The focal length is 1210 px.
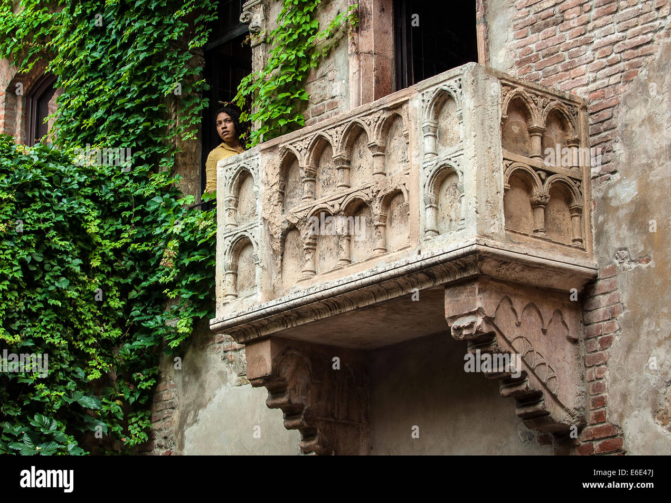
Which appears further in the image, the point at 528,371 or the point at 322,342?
the point at 322,342

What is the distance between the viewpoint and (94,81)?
480 inches

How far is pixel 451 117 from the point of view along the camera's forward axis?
24.9 feet

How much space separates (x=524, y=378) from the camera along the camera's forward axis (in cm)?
746

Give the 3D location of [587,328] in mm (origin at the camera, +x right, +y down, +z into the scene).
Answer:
(1612, 489, 7748)

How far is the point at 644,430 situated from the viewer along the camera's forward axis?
7.28 m

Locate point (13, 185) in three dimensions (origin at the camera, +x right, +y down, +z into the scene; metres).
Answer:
(-2.77, -0.57, 10.44)

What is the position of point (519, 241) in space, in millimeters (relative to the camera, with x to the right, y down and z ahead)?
(1123, -58, 7393)

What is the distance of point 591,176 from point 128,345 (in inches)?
185

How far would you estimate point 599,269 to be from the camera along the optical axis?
7717 mm

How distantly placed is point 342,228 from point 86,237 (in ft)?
11.6

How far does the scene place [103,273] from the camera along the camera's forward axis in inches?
426

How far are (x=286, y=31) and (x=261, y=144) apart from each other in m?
1.68

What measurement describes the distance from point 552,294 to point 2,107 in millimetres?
8690

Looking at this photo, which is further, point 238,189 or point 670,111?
point 238,189

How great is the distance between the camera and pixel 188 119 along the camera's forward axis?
1149cm

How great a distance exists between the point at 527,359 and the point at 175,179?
15.6 ft

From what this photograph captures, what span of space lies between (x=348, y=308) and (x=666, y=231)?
208cm

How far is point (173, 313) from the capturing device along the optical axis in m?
10.7

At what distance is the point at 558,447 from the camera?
7725mm

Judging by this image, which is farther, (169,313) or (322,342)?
(169,313)
